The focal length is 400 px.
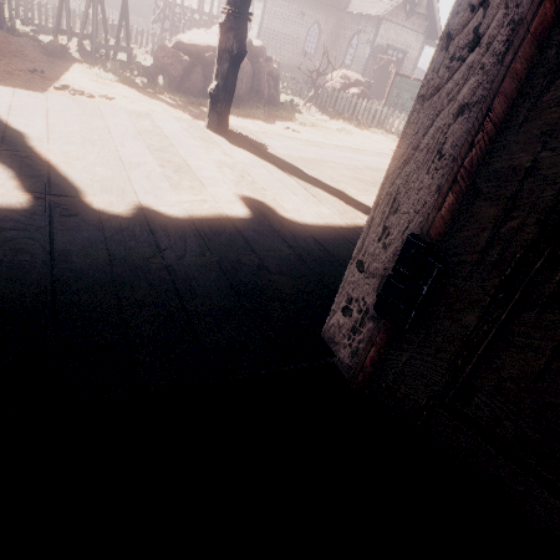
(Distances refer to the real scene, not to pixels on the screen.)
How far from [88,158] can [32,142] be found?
383 mm

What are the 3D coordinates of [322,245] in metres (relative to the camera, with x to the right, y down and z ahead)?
(0.28, -0.24, 2.59)

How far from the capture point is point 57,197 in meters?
2.17

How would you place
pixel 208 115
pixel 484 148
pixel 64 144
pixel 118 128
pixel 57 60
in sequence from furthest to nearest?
1. pixel 57 60
2. pixel 208 115
3. pixel 118 128
4. pixel 64 144
5. pixel 484 148

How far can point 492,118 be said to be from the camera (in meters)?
1.03

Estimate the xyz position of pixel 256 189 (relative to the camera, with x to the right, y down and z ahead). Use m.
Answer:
(-0.19, -0.74, 3.18)

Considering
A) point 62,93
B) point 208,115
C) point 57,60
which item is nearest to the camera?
point 208,115

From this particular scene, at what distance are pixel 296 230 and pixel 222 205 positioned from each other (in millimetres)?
532

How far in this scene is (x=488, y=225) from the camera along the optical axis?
1.11m

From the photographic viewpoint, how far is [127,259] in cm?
187

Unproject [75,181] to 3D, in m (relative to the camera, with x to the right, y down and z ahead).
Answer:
(-1.26, -0.62, 2.42)

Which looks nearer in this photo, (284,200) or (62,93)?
(284,200)

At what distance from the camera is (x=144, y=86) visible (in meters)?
11.0

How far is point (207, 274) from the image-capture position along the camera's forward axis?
193 cm

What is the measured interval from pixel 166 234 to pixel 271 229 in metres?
0.72

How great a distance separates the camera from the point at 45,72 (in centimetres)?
930

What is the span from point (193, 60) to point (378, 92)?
1866cm

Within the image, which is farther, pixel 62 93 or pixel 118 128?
pixel 62 93

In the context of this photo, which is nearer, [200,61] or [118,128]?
[118,128]

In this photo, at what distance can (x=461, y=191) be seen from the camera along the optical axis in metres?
1.13

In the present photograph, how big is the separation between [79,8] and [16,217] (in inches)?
1068

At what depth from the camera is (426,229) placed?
1.21 metres

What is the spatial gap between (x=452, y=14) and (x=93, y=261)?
163cm
